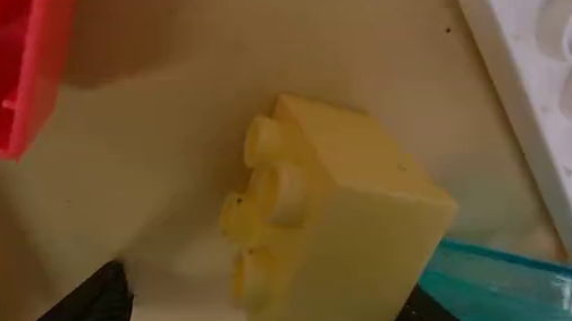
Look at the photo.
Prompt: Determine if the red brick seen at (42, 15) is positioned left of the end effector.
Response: Yes.

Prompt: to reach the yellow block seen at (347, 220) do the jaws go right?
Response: Yes.

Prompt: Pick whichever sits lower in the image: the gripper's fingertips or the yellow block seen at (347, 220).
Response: The gripper's fingertips.

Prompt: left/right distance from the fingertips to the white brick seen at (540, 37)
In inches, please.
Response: 1.9 right

